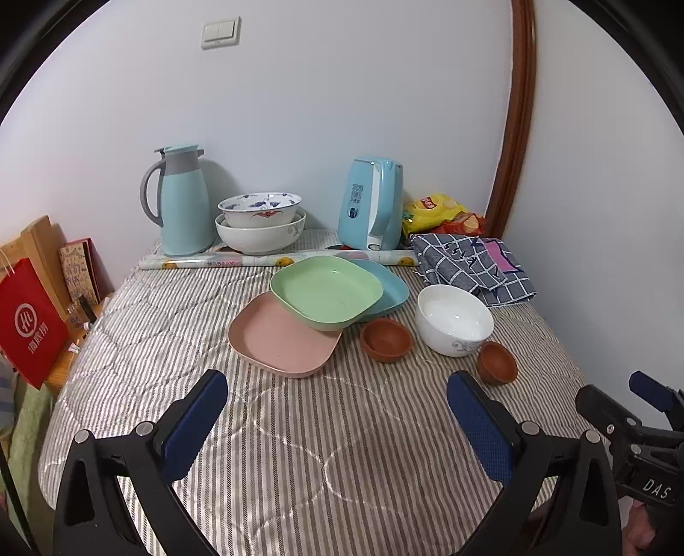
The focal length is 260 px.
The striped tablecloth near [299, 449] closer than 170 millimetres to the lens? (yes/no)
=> no
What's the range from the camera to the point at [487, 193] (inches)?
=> 26.6 inches
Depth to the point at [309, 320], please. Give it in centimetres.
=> 30.8 centimetres
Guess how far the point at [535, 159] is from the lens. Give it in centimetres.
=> 50.0 centimetres
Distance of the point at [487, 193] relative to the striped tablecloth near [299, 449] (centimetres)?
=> 82.3 centimetres
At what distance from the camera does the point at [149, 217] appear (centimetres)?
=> 42.0 centimetres
